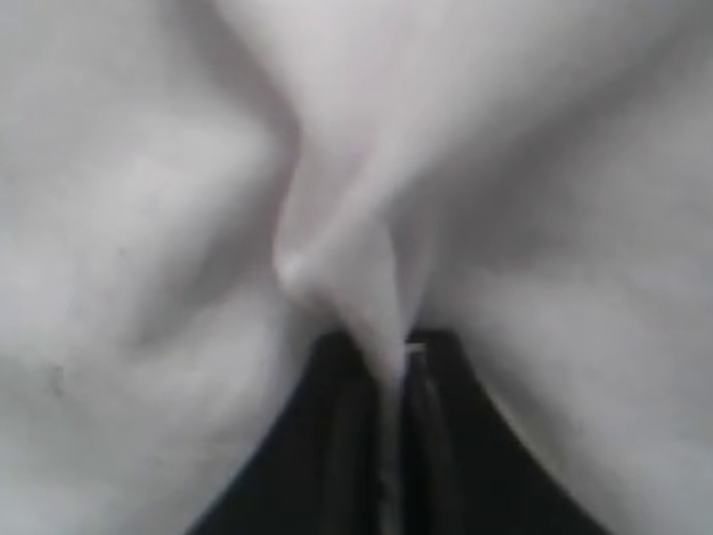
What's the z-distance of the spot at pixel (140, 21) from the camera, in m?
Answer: That's 0.117 m.
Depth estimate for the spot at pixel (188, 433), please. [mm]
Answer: Somewhere near 129 mm.
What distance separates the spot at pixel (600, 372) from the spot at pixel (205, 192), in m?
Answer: The distance is about 0.053 m.
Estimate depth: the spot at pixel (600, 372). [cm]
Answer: That's 12.4 cm.
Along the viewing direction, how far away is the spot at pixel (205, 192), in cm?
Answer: It's about 11.9 cm away.
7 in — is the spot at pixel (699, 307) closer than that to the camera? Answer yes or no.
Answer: Yes
